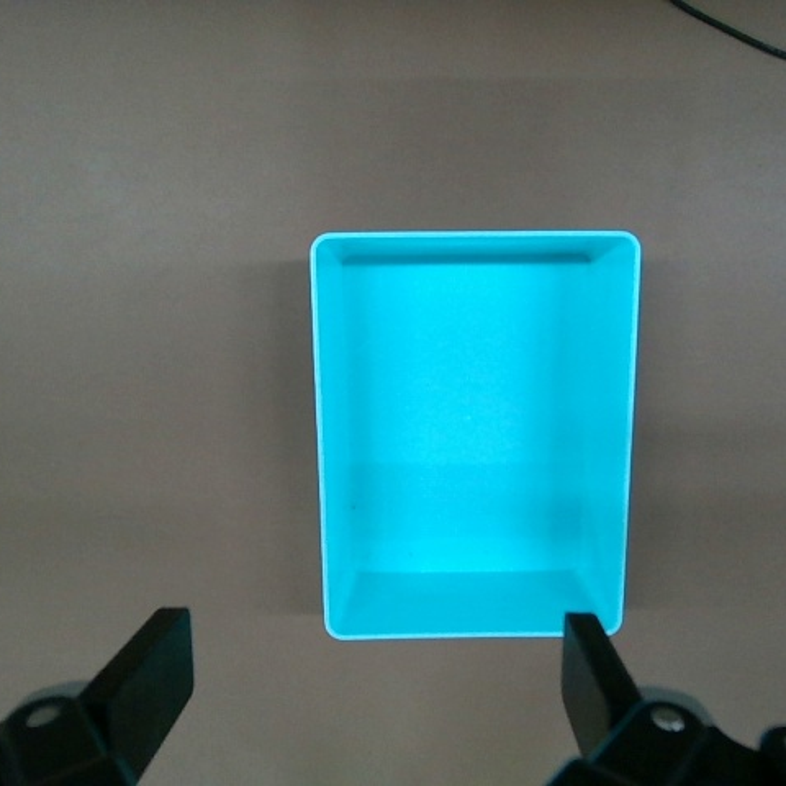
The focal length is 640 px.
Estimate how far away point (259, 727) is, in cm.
63.2
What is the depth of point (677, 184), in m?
0.546
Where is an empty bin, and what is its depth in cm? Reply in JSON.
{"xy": [474, 241], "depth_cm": 49.4}
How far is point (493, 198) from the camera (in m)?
0.547
